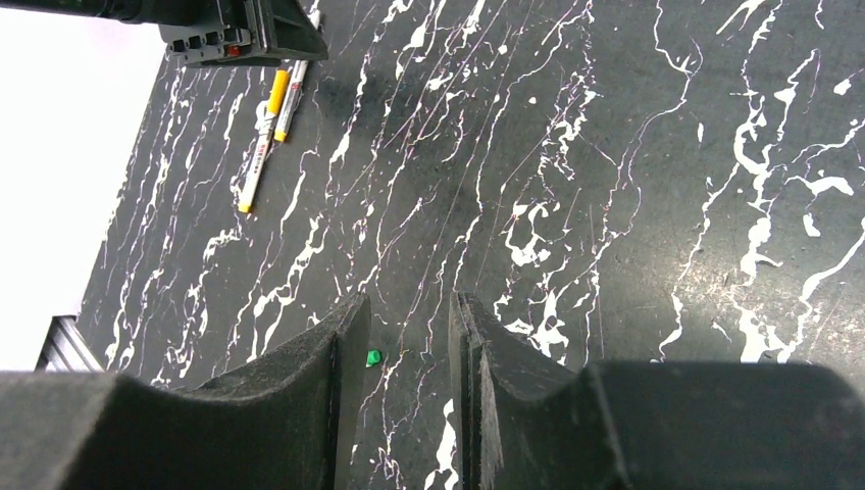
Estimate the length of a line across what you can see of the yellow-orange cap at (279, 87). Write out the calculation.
True size ≈ 4.3 cm
Opposite edges: (272, 114), (284, 70)
Apparent size = √((284 - 272)² + (114 - 70)²) = 46 px
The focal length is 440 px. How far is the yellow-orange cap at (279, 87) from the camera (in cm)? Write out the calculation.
Distance = focal length · true size / apparent size = 440 · 4.3 / 46 = 41.1 cm
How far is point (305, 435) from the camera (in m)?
0.075
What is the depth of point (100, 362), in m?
0.553
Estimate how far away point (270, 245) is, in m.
0.409
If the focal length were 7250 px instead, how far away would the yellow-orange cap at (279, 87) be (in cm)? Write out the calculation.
Distance = focal length · true size / apparent size = 7250 · 4.3 / 46 = 677.7 cm
